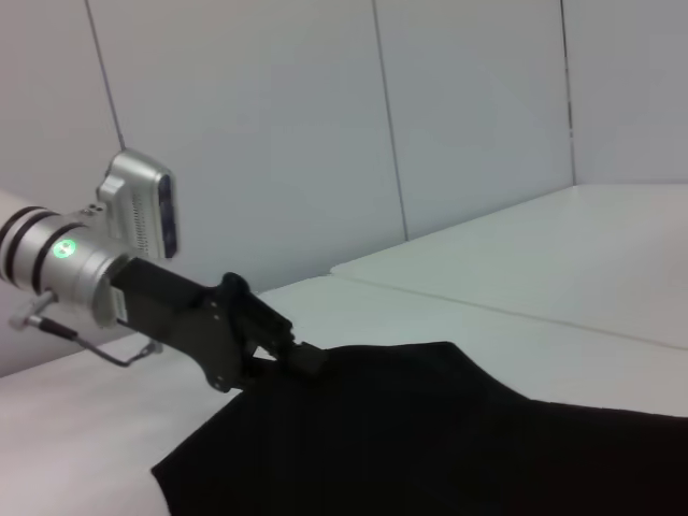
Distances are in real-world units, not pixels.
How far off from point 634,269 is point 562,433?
362 mm

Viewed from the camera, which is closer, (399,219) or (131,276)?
(131,276)

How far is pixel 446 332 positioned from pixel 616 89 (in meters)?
0.719

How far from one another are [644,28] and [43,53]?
0.875 metres

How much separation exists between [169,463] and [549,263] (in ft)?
1.657

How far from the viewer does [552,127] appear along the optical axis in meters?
1.180

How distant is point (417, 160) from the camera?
103.5 centimetres

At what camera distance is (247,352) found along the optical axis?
461mm

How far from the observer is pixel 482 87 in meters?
1.081

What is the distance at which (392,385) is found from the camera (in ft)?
1.626

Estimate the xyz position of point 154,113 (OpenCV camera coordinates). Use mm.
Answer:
(-244, -182, 816)

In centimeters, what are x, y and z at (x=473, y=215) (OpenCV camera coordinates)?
(21.0, -7.5, 111.2)

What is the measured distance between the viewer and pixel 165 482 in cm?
42.0

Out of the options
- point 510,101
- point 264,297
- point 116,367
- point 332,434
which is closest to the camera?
point 332,434

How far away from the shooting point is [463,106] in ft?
3.502

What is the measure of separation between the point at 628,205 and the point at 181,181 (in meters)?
0.664

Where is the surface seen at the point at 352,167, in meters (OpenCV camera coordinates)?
(0.002, -0.138, 0.973)

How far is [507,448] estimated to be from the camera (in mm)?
390

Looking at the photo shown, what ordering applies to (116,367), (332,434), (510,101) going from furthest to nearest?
(510,101)
(116,367)
(332,434)

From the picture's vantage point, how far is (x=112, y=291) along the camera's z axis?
18.30 inches

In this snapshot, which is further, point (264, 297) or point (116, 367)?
point (264, 297)

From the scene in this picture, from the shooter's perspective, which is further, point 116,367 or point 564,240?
point 564,240

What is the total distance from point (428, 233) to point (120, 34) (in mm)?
540
